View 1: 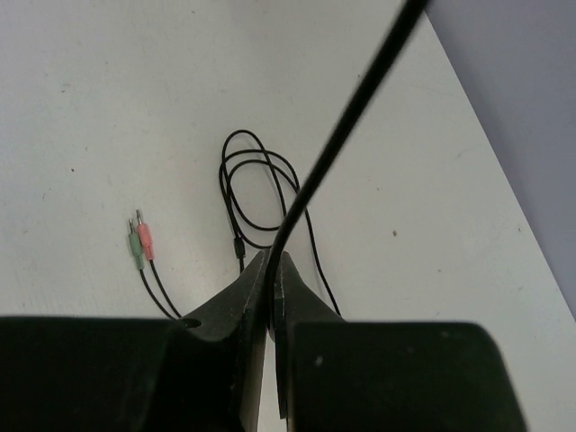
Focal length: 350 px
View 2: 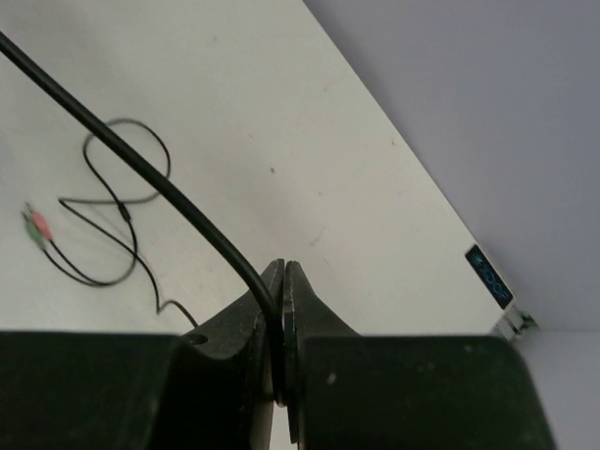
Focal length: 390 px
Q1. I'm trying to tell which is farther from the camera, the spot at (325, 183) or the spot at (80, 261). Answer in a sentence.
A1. The spot at (325, 183) is further away.

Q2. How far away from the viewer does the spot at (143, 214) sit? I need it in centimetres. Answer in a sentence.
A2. It's 46.6 cm away.

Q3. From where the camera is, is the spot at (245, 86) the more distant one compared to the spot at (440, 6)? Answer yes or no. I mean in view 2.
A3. yes

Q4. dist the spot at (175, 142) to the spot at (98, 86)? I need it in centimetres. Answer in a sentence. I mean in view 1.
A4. My estimate is 9.0 cm.

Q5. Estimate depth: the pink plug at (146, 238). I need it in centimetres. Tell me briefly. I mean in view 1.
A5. Around 32.0 cm.

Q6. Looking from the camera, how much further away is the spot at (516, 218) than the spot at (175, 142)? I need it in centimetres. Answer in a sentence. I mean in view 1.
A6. Depth difference is 13.3 cm.

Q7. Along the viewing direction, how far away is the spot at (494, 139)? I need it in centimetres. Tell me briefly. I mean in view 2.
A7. Close to 50.0 cm.

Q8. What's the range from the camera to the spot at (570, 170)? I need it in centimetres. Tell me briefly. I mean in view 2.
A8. Roughly 44.7 cm.

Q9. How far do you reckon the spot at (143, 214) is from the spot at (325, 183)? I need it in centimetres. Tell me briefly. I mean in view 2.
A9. Somewhere around 25.0 cm.

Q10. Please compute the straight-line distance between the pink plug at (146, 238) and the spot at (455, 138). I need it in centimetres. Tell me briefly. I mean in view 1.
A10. About 41.8 cm, straight-line.

